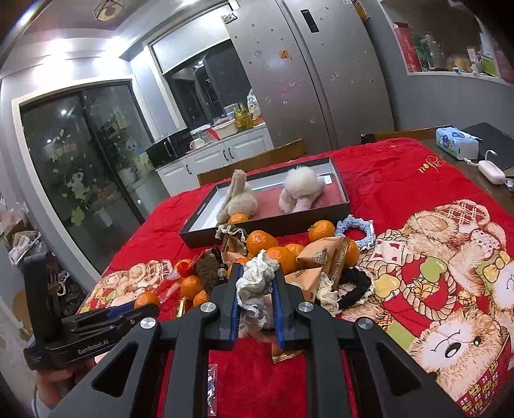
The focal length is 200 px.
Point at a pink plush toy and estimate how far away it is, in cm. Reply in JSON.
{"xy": [304, 187], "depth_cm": 29.3}
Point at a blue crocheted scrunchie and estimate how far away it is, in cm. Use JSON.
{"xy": [366, 243], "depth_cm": 22.2}
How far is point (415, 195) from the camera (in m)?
0.260
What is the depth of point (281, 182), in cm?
46.4
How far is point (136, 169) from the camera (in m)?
1.844
